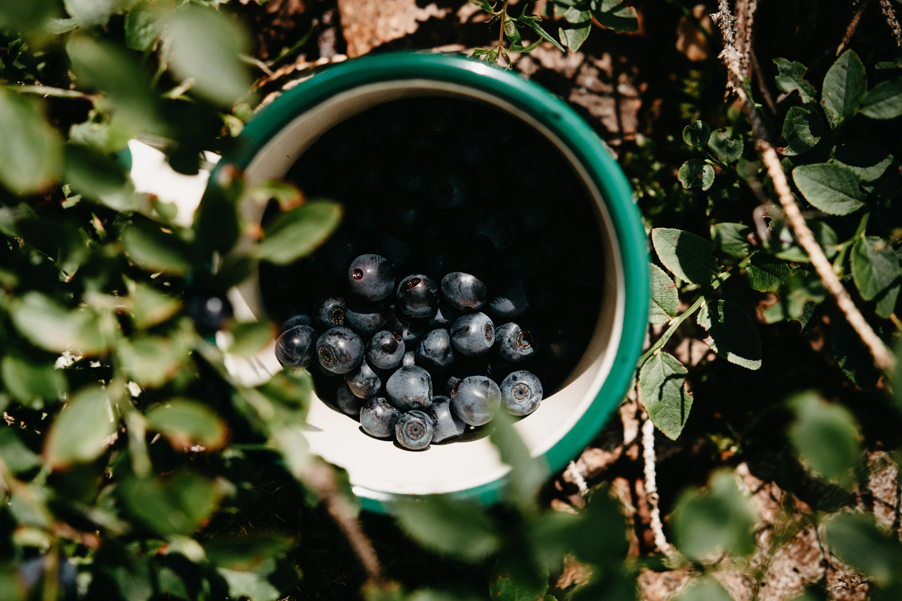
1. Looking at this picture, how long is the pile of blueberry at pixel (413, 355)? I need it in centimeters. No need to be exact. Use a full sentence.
End to end, the pile of blueberry at pixel (413, 355) spans about 6 cm.
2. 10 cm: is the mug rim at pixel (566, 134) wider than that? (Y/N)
N.
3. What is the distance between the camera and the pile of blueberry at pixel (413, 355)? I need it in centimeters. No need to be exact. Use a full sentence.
The distance from the camera to the pile of blueberry at pixel (413, 355) is 16 cm.
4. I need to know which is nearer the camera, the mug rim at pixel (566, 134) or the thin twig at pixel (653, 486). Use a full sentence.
Of the mug rim at pixel (566, 134) and the thin twig at pixel (653, 486), nearest the camera position is the mug rim.
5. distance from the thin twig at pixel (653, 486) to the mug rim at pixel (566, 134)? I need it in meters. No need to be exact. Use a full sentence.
The direct distance between the thin twig at pixel (653, 486) and the mug rim at pixel (566, 134) works out to 0.10 m.
